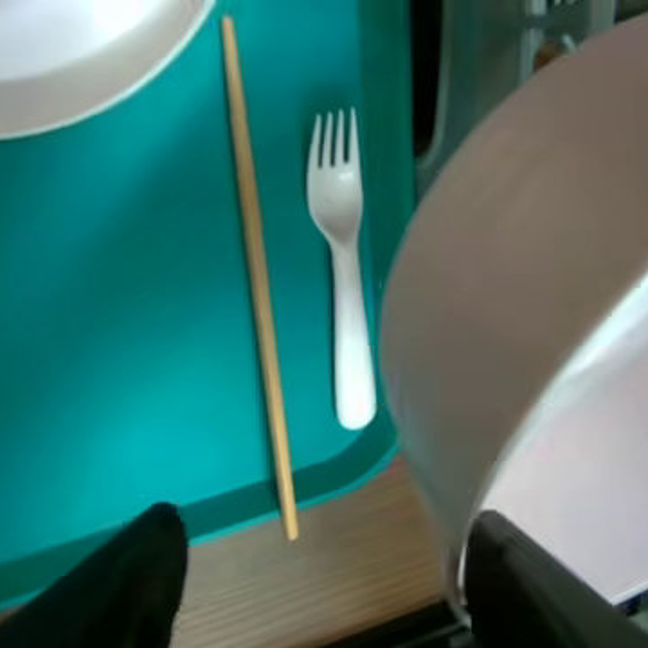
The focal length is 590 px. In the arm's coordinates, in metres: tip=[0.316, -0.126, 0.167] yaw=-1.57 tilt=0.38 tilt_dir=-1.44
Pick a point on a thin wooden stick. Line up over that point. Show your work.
Thin wooden stick: at (242, 141)
Going straight down, the gripper lands at: (172, 252)
Gap right in the picture ≈ 0.030 m
Gap up in the picture ≈ 0.044 m
Picture right, in the arm's axes = (cos(yaw), sin(yaw)) = (cos(-1.57), sin(-1.57)) = (0.001, -1.000)
Picture up, in the arm's axes = (-sin(yaw), cos(yaw)) = (1.000, 0.001)
Move = gap right × picture right + gap up × picture up = 0.030 × (0.001, -1.000) + 0.044 × (1.000, 0.001) = (0.044, -0.030) m
New position = tip + move = (0.316, -0.126) + (0.044, -0.030) = (0.360, -0.156) m
Length of the move = √(0.044² + (-0.030)²) = 0.053 m
Already lined up (within 0.02 m)? 0.053 ≥ 0.02, so no
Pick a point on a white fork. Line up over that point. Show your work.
White fork: at (333, 171)
Going straight down, the gripper lands at: (172, 252)
Gap right in the picture ≈ 0.070 m
Gap up in the picture ≈ 0.030 m
Picture right, in the arm's axes = (cos(yaw), sin(yaw)) = (cos(-1.57), sin(-1.57)) = (0.001, -1.000)
Picture up, in the arm's axes = (-sin(yaw), cos(yaw)) = (1.000, 0.001)
Move = gap right × picture right + gap up × picture up = 0.070 × (0.001, -1.000) + 0.030 × (1.000, 0.001) = (0.030, -0.070) m
New position = tip + move = (0.316, -0.126) + (0.030, -0.070) = (0.346, -0.196) m
Length of the move = √(0.030² + (-0.070)²) = 0.076 m
Already lined up (within 0.02 m)? 0.076 ≥ 0.02, so no
